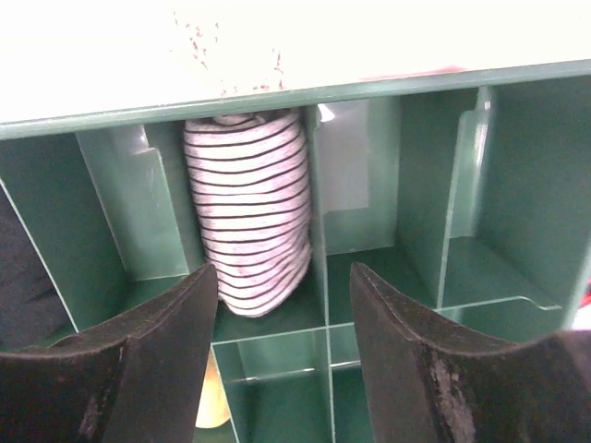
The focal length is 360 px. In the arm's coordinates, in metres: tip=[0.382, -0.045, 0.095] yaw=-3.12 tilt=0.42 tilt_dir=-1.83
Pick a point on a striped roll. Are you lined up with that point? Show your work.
Striped roll: at (247, 159)
Where the gripper would land: (278, 242)
Error right in the picture: about -0.011 m
Error up in the picture: about 0.041 m
Picture right, in the arm's axes = (cos(yaw), sin(yaw)) = (cos(-3.12), sin(-3.12)) = (-1.000, -0.022)
Picture up, in the arm's axes = (-sin(yaw), cos(yaw)) = (0.022, -1.000)
Move = error right * picture right + error up * picture up = -0.011 * (-1.000, -0.022) + 0.041 * (0.022, -1.000) = (0.012, -0.041) m
Target = tip + move = (0.382, -0.045) + (0.012, -0.041) = (0.394, -0.086) m
Length of the move = sqrt(0.012^2 + (-0.041)^2) = 0.043 m
Lined up (within 0.02 m)? 0.043 >= 0.02, so no
